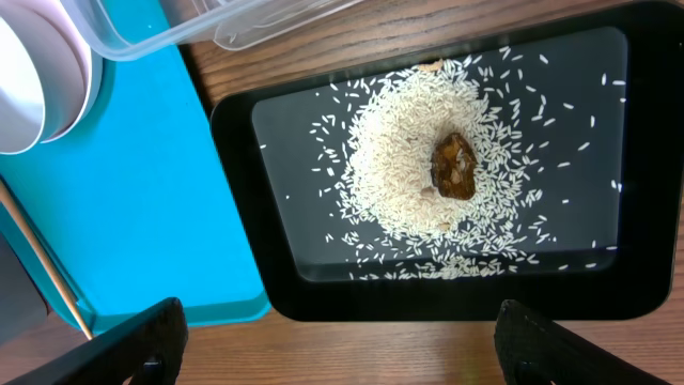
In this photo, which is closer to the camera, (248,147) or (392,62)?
(392,62)

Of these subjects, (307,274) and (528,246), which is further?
(307,274)

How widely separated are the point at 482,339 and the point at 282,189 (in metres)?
0.214

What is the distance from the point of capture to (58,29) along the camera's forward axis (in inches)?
10.68

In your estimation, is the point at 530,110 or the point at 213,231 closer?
the point at 530,110

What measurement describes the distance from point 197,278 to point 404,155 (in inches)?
9.69

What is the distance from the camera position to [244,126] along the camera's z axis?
0.874ft

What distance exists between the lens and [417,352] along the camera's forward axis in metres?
0.321

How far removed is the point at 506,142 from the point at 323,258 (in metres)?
0.171

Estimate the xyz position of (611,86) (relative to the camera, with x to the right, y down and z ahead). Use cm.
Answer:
(16.3, -6.3, 20.5)

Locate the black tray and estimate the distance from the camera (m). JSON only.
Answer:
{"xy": [248, 193], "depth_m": 0.267}

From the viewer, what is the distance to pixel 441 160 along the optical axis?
0.733 feet

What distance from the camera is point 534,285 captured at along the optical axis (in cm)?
26.0

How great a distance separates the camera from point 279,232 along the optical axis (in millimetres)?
299

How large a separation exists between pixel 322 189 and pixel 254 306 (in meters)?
0.144

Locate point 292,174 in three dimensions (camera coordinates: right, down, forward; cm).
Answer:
(-3.8, -1.3, 28.0)

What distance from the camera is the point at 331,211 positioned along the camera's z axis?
284 millimetres

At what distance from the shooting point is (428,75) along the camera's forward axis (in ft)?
0.744
